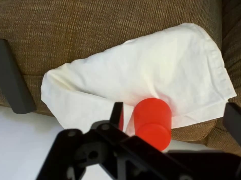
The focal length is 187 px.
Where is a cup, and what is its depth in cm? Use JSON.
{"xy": [152, 114], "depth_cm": 32.2}
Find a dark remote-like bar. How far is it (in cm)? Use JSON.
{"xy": [6, 73], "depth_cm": 34.4}
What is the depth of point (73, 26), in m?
0.343
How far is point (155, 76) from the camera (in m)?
0.345
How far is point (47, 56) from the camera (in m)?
0.349
